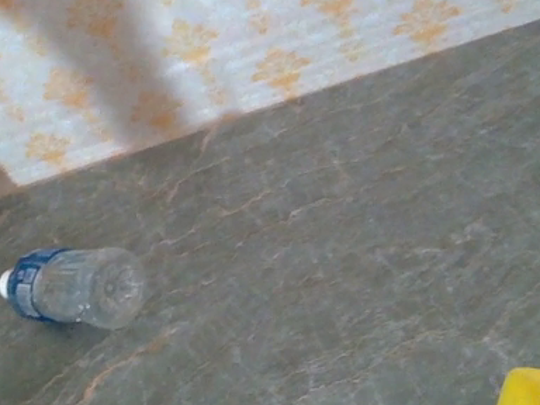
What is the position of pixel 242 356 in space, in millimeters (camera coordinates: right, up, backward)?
(-21, -112, -405)

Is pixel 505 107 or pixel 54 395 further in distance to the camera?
pixel 505 107

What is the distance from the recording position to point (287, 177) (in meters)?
0.505

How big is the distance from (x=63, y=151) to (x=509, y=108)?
1.516 feet

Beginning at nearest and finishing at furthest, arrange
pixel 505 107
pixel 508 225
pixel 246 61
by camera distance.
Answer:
pixel 508 225
pixel 505 107
pixel 246 61

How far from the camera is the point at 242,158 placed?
1.784 ft

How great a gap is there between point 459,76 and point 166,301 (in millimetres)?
330

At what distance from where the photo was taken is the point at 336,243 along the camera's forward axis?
0.440m

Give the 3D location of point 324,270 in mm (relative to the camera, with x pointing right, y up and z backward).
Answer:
(41, -52, -428)

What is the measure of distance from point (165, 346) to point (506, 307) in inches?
9.75

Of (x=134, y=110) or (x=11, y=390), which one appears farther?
(x=134, y=110)

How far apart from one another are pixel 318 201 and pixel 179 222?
13.5 cm

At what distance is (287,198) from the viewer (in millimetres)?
489

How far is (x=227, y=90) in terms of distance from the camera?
568 millimetres

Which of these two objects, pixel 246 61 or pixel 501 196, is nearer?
pixel 501 196

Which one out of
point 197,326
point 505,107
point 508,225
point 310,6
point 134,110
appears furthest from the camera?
point 134,110

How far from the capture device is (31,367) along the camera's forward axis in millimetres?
464

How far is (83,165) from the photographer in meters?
0.632

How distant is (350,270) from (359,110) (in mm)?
178

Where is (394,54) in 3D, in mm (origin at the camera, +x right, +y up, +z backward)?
(121, 146, -547)

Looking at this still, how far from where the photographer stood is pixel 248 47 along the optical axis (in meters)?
0.533

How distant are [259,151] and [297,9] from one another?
138mm

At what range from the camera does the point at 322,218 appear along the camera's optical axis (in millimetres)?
461
